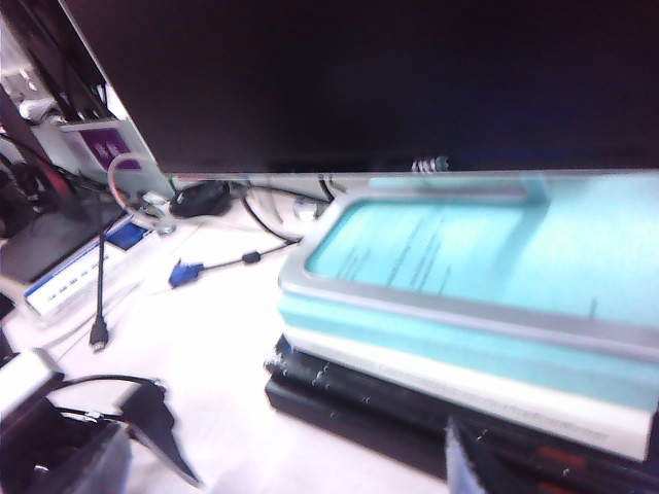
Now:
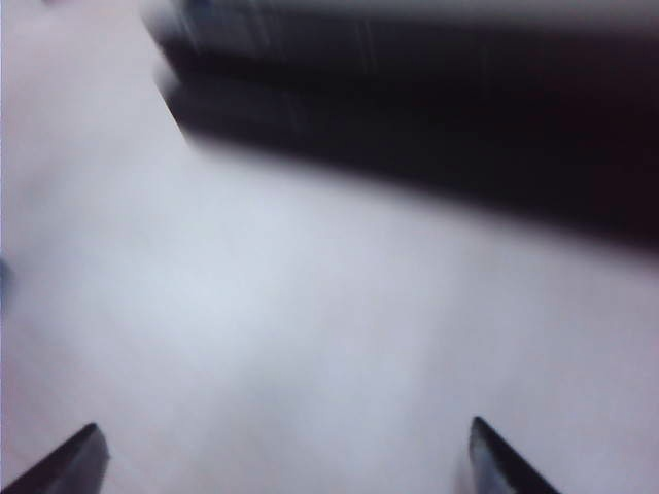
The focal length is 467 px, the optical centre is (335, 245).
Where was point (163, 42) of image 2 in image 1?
[269, 368]
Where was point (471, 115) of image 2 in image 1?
[410, 431]
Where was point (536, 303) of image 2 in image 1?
out of view
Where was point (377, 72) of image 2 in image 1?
[371, 405]
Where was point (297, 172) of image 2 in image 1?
[333, 437]
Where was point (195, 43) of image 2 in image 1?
[286, 373]
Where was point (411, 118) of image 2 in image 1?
[386, 427]
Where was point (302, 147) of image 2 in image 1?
[336, 427]
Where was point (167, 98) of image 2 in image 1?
[267, 392]
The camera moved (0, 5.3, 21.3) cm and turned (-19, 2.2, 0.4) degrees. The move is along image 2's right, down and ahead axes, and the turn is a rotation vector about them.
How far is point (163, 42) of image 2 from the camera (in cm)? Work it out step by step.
In image 1: (269, 368)
Lens distortion: small
With the camera's turn undone = (269, 368) rotated by (19, -2.2, -0.4) degrees = (253, 211)
Parallax in y = 211 - 42 = 169 px
Pixels from centre = 211 - 245 = -34 px
Depth = (focal length × move down - pixels from centre × move ahead) / parallax = (467 × 5.3 - (-34) × 21.3) / 169 = (2475.1 - (-724.2)) / 169 = 3199.3 / 169 = 18.9 cm
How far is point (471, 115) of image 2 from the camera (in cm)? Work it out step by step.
In image 1: (410, 431)
Lens distortion: small
With the camera's turn undone = (410, 431) rotated by (19, -2.2, -0.4) degrees = (388, 266)
Parallax in y = 266 - 115 = 151 px
Pixels from centre = 266 - 245 = 21 px
Depth = (focal length × move down - pixels from centre × move ahead) / parallax = (467 × 5.3 - 21 × 21.3) / 151 = (2475.1 - 447.3) / 151 = 2027.8 / 151 = 13.4 cm
